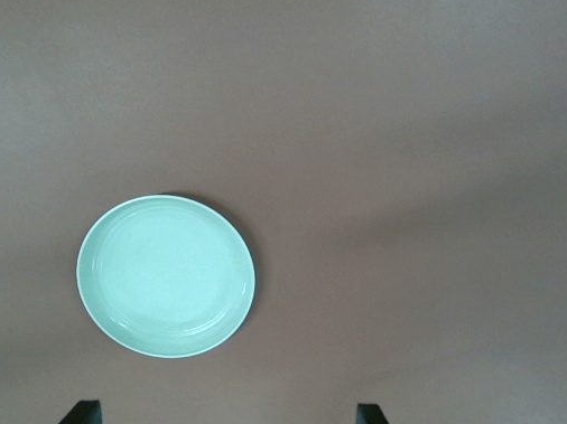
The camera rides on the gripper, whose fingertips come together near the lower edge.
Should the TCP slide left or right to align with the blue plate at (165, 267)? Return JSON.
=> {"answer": "left"}
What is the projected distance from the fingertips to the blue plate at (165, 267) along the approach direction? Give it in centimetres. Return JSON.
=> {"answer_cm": 34.0}
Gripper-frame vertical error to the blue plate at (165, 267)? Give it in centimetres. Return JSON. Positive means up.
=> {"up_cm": 0.7}
